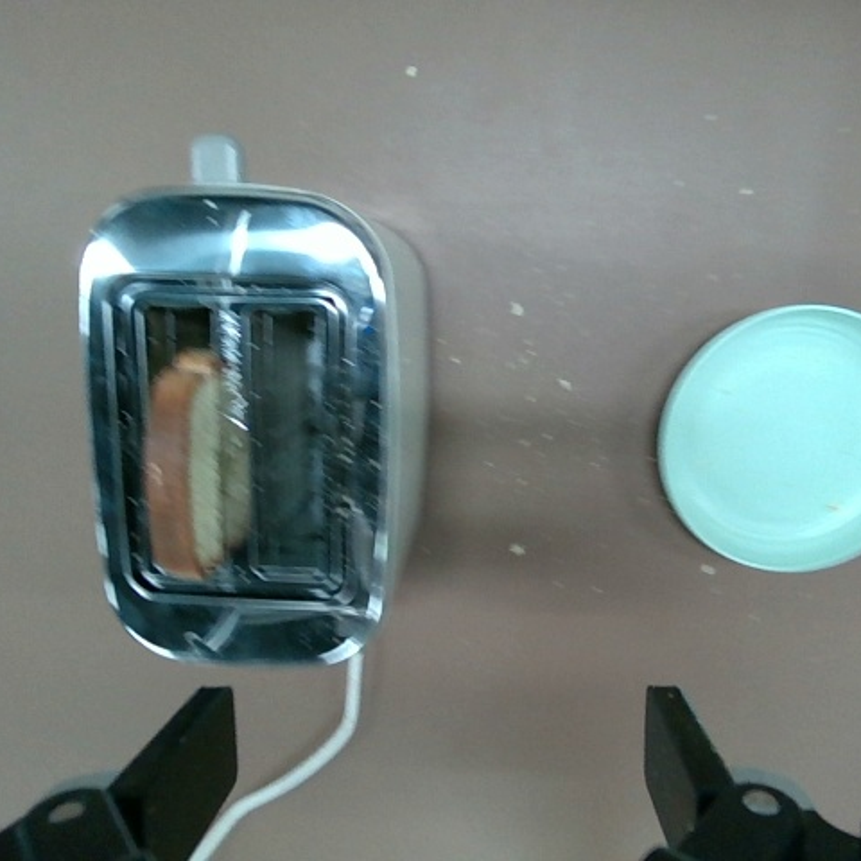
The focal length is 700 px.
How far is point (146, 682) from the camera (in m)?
0.579
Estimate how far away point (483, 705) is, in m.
0.578
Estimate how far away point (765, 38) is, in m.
0.468
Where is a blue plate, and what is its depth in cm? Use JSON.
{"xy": [797, 447], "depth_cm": 52.2}
